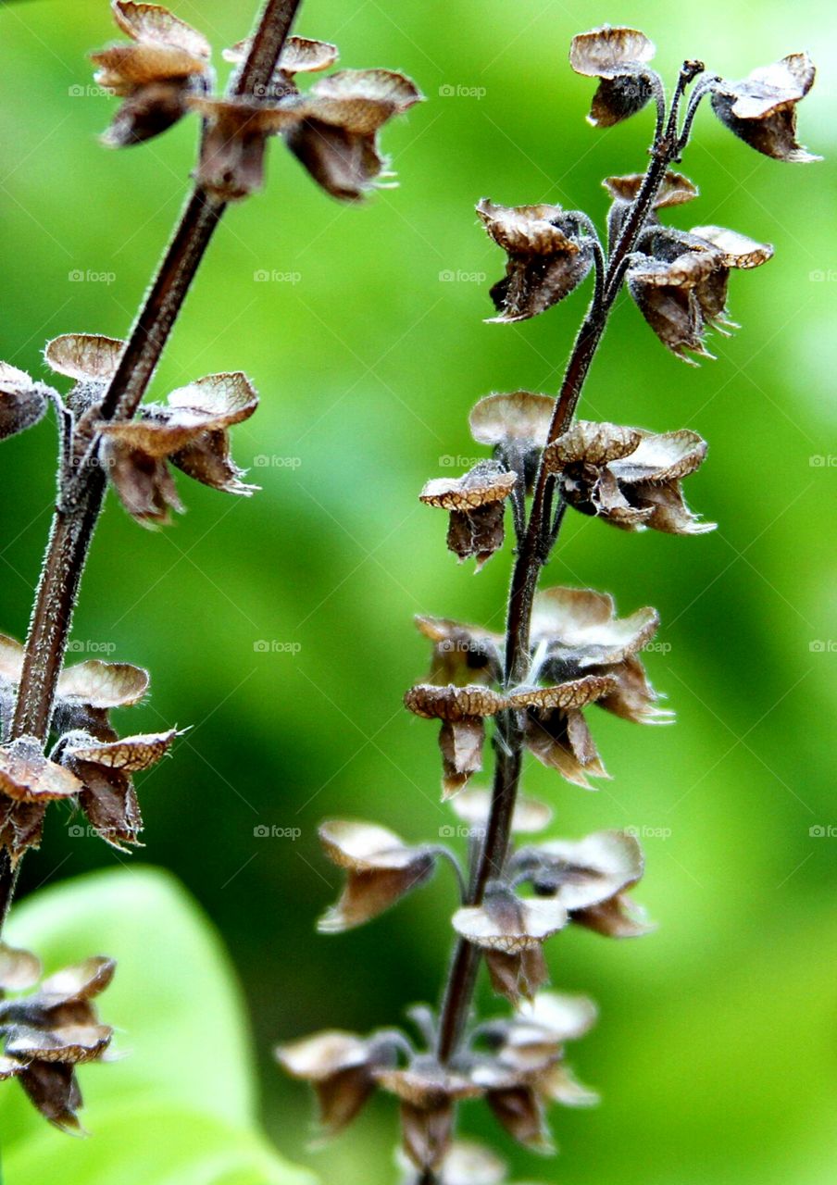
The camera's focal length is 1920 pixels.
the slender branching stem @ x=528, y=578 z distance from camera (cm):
10.5
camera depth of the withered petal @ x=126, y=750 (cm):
8.9
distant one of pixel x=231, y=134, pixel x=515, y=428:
pixel x=515, y=428
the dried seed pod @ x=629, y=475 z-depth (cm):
10.1
